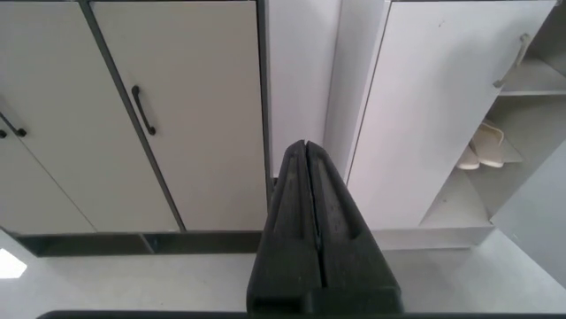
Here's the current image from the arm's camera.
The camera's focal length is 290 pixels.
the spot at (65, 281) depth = 89.7 centimetres.
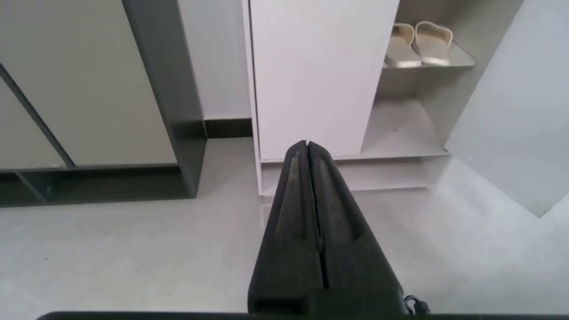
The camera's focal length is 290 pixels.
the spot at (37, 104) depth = 56.5 centimetres.
